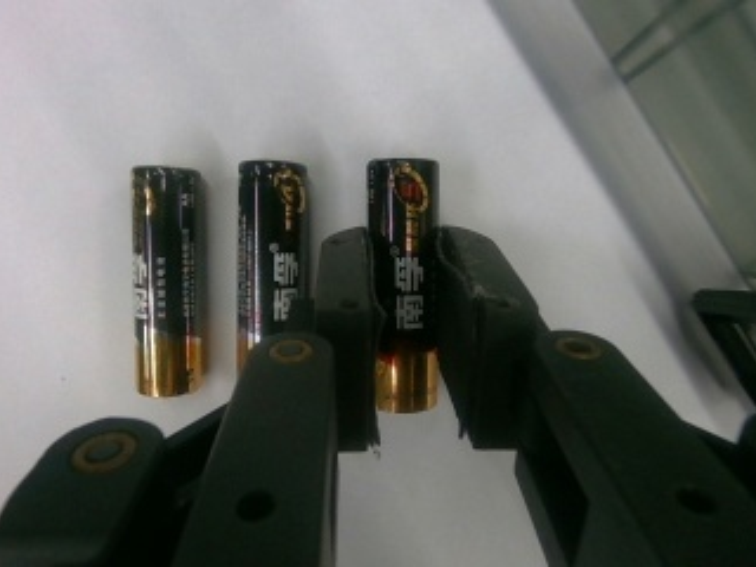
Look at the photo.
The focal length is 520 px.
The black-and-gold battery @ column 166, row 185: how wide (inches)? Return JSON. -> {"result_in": 0.5}
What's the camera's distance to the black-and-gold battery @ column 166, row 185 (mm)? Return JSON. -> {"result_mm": 104}
